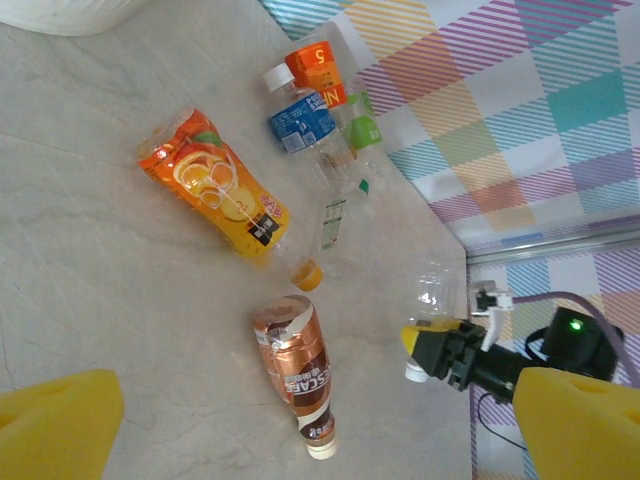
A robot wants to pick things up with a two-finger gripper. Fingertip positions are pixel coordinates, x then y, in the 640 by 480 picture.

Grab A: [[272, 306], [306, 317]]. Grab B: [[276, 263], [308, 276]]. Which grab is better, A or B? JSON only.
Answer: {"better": "B", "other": "misses"}

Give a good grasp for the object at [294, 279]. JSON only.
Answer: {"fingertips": [[289, 247], [298, 305]]}

